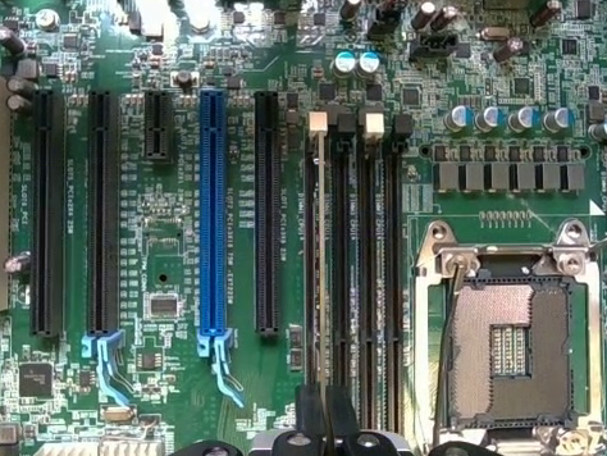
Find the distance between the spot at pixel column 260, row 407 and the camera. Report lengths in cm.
I'd estimate 19.5 cm.
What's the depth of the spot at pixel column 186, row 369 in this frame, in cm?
Somewhere near 19.2 cm.
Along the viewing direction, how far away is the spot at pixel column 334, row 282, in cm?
It's roughly 19.6 cm from the lens.
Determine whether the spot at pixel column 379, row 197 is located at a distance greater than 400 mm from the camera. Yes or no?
No.
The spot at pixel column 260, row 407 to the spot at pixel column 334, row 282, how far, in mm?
Best guess: 56 mm.
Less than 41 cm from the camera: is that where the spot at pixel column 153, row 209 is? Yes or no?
Yes.
